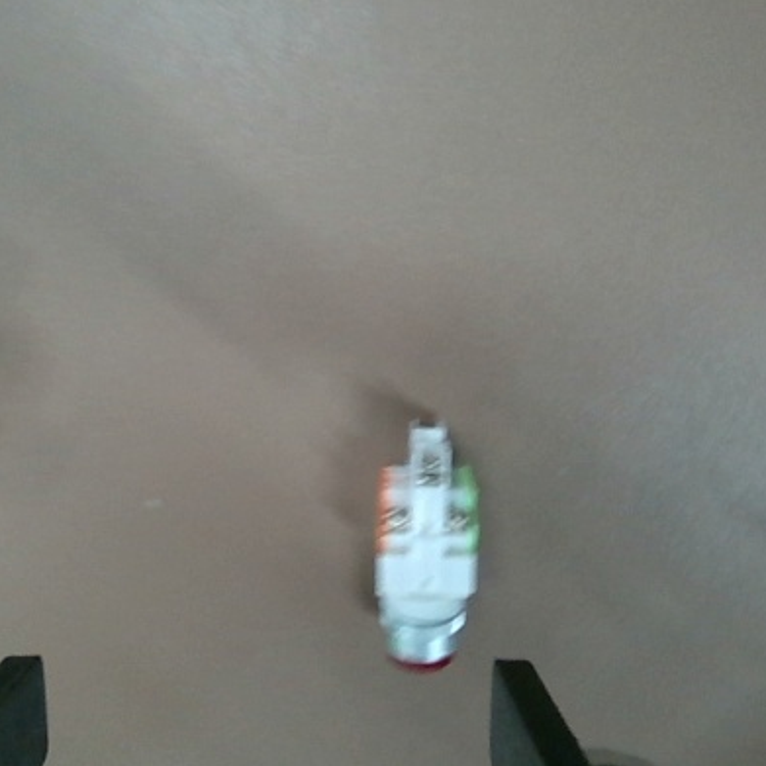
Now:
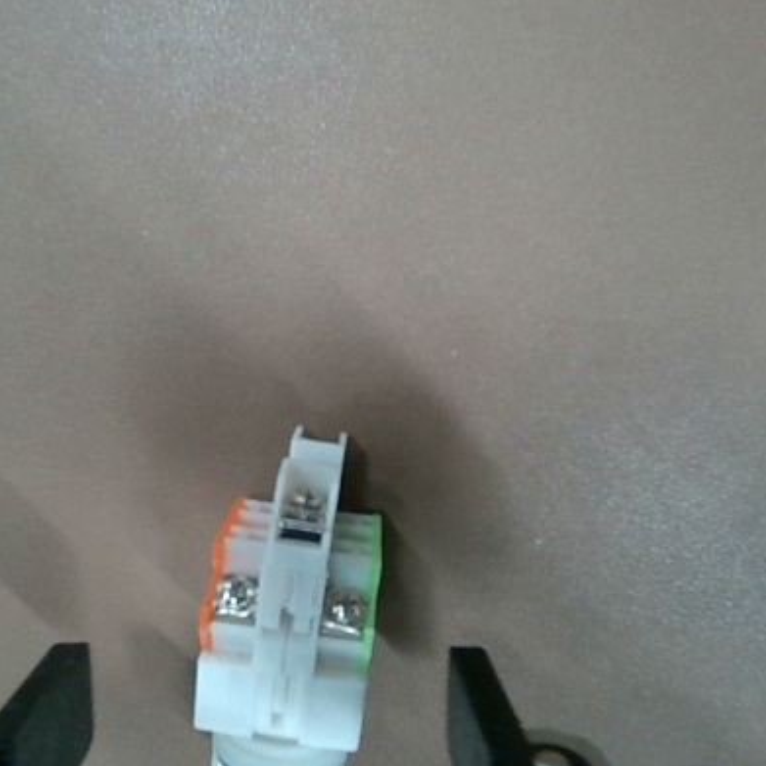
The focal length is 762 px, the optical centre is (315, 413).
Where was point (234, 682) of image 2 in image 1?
[397, 567]
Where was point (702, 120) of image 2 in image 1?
[634, 218]
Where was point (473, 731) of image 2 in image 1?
on the gripper
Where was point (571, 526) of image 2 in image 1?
[582, 461]
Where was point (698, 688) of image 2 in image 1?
[672, 552]
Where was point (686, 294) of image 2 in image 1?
[637, 318]
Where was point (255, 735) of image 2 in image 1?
[411, 596]
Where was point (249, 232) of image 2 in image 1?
[373, 310]
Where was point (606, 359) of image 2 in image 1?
[593, 361]
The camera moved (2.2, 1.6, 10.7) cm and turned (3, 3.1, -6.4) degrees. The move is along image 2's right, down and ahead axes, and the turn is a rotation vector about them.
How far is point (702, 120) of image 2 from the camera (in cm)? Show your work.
Match in image 1: (634, 218)
Lens distortion: small
With the camera's turn undone = (634, 218) rotated by (-3, -3.1, 6.4) degrees = (600, 297)
Shift in y = 297 - 120 = 177 px
Pixels from centre = 297 - 413 = -116 px
Depth = (focal length · move down - pixels from centre · move ahead) / shift = (762 · 1.6 - (-116) · 10.7) / 177 = (1219.2 - (-1241.2)) / 177 = 2460.4 / 177 = 13.9 cm
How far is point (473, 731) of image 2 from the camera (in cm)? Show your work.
Match in image 1: it moves with the camera, so can't triangulate
Depth ≈ 12.9 cm
